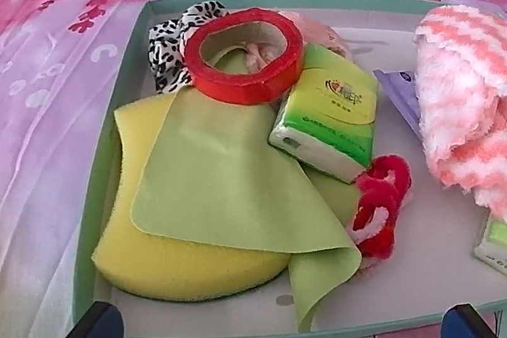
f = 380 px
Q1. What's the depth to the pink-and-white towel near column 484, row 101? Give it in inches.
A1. It's about 6.5 inches away.

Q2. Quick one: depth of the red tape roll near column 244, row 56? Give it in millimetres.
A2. The depth is 192 millimetres.

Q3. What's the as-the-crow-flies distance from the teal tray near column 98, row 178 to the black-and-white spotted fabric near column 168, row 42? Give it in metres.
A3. ~0.089 metres

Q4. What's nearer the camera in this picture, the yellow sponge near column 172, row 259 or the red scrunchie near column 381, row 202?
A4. The yellow sponge, I think.

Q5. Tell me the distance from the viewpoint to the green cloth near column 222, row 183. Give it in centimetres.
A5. Depth: 15.1 centimetres.

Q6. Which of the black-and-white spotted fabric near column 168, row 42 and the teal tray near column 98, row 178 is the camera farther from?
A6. Probably the black-and-white spotted fabric.

